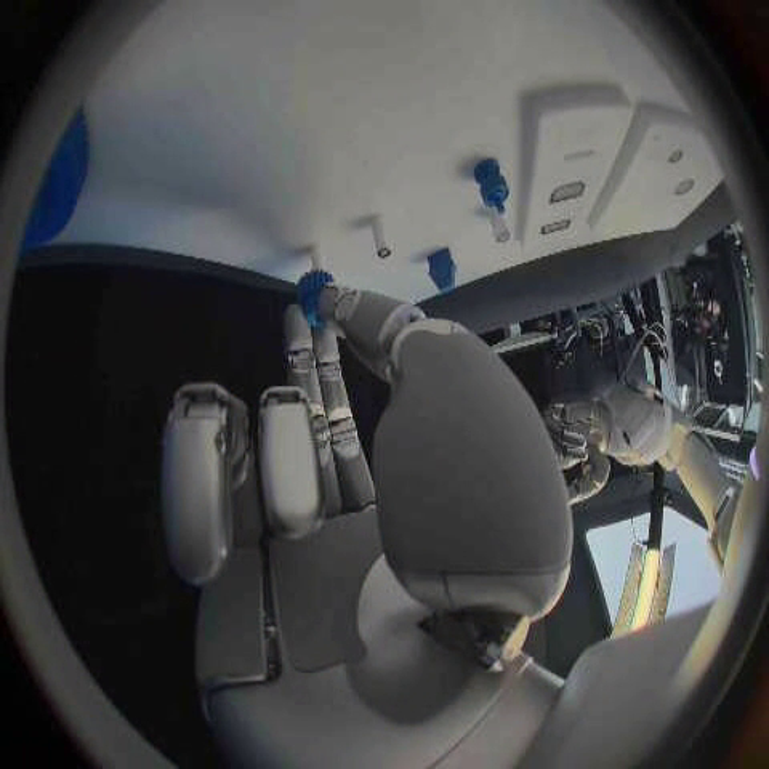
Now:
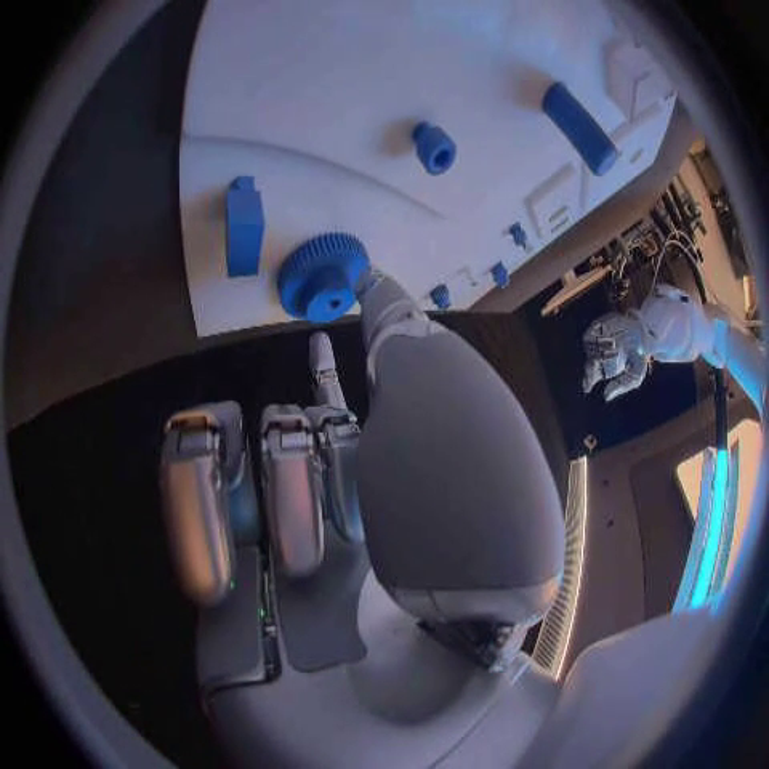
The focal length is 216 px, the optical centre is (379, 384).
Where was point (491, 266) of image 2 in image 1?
[432, 250]
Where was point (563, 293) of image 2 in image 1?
[505, 344]
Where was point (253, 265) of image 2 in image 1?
moved
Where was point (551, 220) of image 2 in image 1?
[554, 202]
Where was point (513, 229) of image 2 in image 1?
[485, 168]
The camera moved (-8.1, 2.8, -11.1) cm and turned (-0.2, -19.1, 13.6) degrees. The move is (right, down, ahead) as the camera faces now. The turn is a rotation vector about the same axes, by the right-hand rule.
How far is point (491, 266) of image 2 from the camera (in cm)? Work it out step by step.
Match in image 1: (432, 250)
Lens distortion: too large to triangulate
Estimated depth ≈ 23.9 cm
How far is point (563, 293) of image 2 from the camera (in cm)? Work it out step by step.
Match in image 1: (505, 344)
Lens distortion: too large to triangulate
Estimated depth ≈ 114.0 cm
